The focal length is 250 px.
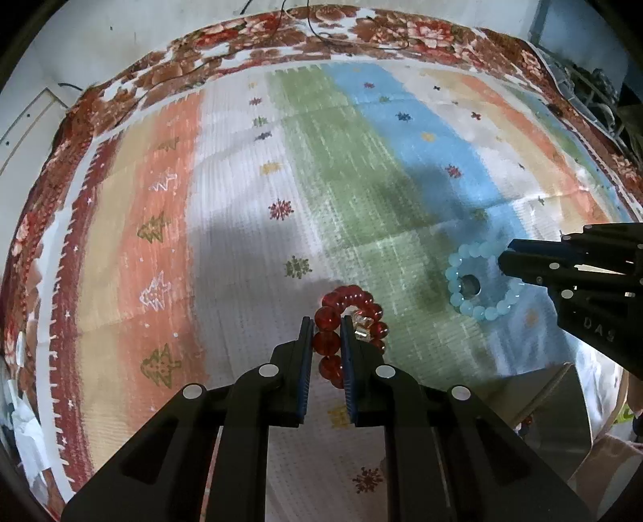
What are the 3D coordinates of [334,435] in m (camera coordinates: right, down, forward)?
(0.006, 0.117, 0.140)

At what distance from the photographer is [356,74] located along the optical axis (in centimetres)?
34.7

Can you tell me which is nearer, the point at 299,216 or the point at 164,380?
the point at 164,380

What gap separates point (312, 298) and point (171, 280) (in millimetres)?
126

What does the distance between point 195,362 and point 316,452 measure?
110mm

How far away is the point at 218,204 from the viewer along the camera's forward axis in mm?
220

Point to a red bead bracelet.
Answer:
(354,301)

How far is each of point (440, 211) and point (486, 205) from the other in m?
0.07

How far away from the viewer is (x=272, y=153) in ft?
0.82

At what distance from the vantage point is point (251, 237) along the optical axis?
0.672ft

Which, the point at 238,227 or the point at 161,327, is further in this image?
the point at 238,227

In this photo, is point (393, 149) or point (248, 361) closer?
point (248, 361)

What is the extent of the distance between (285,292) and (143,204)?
0.21m

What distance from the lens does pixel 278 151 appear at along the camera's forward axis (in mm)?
251

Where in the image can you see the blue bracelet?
(478,281)

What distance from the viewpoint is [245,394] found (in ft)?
0.21

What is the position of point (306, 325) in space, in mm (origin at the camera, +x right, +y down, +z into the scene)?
(-9, 29, 114)

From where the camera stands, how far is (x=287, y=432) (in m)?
0.14

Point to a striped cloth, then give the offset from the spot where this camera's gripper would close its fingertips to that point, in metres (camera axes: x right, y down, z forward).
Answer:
[342, 169], offset (0.017, -0.132, 0.108)

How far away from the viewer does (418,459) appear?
1.62 inches

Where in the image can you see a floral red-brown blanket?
(402, 28)
